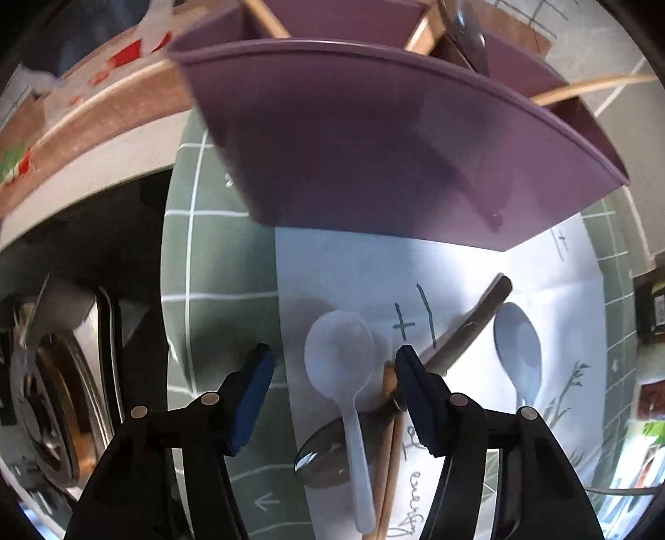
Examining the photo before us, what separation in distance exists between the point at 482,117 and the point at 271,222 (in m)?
0.111

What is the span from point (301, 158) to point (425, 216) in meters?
0.064

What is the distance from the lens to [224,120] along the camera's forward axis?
61 millimetres

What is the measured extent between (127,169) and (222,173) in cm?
10.3

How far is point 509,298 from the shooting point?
139 mm

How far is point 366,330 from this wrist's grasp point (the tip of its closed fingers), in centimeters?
1.9

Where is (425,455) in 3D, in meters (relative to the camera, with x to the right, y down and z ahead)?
(0.053, 0.101, 0.116)

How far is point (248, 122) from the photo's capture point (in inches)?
2.48

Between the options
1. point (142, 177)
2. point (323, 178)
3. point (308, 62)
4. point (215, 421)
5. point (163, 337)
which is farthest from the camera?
point (142, 177)

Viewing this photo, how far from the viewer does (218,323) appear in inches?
4.52

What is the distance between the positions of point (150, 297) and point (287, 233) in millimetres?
90

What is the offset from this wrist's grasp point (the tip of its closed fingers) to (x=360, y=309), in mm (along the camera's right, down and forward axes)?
(14, -20, 0)

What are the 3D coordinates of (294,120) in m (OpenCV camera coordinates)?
(-0.011, -0.046, 0.063)

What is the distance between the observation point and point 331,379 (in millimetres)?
121

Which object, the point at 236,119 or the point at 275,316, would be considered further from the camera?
the point at 275,316

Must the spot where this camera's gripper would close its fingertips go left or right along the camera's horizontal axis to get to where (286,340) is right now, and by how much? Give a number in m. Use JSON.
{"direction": "left", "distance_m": 0.023}

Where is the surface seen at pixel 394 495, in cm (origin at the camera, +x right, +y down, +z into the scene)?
(3.6, 12.8, 10.8)

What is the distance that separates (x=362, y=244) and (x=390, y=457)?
4.74 inches

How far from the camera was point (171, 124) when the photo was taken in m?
0.152

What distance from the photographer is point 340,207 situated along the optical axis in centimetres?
11.3

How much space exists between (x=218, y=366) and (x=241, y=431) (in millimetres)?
47

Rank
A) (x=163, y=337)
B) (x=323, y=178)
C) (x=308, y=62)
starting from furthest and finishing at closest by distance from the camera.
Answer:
1. (x=163, y=337)
2. (x=323, y=178)
3. (x=308, y=62)

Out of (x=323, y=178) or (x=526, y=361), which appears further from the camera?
(x=526, y=361)

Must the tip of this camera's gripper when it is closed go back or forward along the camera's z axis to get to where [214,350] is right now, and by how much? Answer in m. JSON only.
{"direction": "back", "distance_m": 0.021}

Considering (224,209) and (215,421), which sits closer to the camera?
(215,421)

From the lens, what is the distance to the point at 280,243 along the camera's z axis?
135mm

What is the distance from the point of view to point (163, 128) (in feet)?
0.495
